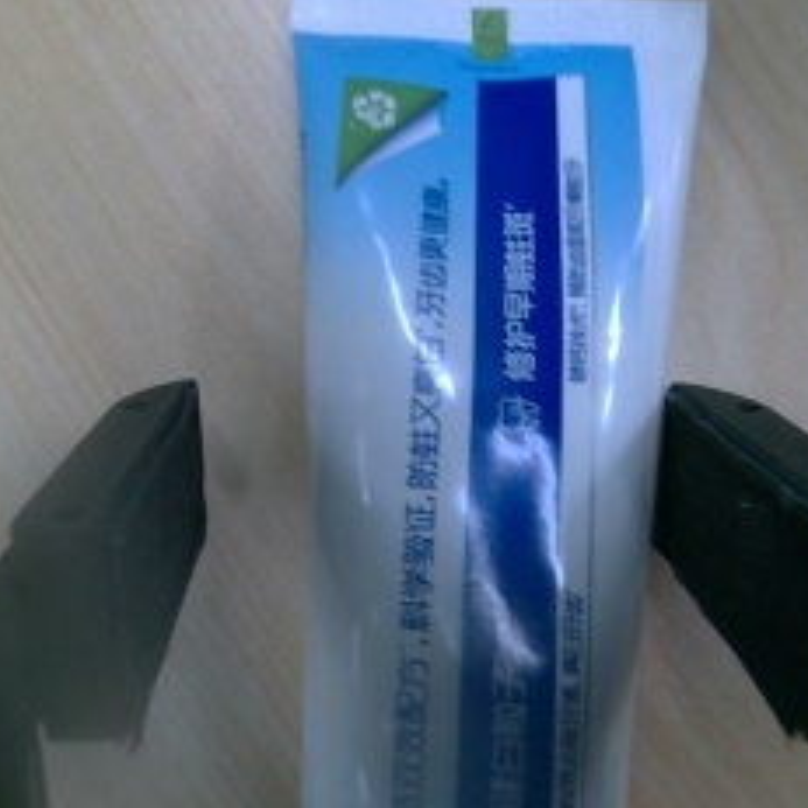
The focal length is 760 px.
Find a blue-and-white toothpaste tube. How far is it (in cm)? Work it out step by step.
Position in the image: (501, 110)
Opposite edges: (309, 393), (659, 393)
Span in pixels = 659 - 309 = 350 px
True span ≈ 4.3 cm
Distance = focal length * true span / span in pixels = 760 * 4.3 / 350 = 9.3 cm
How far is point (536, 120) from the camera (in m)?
0.10
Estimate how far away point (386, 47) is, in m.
0.11
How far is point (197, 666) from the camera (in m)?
0.12
